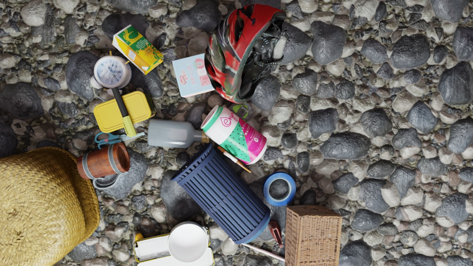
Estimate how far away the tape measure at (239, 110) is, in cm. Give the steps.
Edge pixels: (232, 103), (250, 117)
Real size across the view ≈ 6.1 cm
Apparent size = √((250 − 232)² + (117 − 103)²) = 23 px
Focal length ≈ 340 px
Distance = focal length × real size / apparent size = 340 × 6.1 / 23 = 90.2 cm
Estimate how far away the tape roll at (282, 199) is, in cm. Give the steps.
Edge pixels: (279, 172), (279, 206)
Real size across the view ≈ 9.5 cm
Apparent size = 206 − 172 = 34 px
Distance = focal length × real size / apparent size = 340 × 9.5 / 34 = 95.0 cm
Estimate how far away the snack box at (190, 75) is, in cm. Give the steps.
Edge pixels: (187, 57), (197, 94)
Real size across the view ≈ 10.1 cm
Apparent size = √((197 − 187)² + (94 − 57)²) = 38 px
Distance = focal length × real size / apparent size = 340 × 10.1 / 38 = 90.4 cm
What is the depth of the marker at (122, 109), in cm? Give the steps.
Edge pixels: (115, 87), (132, 136)
Real size across the view ≈ 12.5 cm
Apparent size = √((132 − 115)² + (136 − 87)²) = 52 px
Distance = focal length × real size / apparent size = 340 × 12.5 / 52 = 81.7 cm
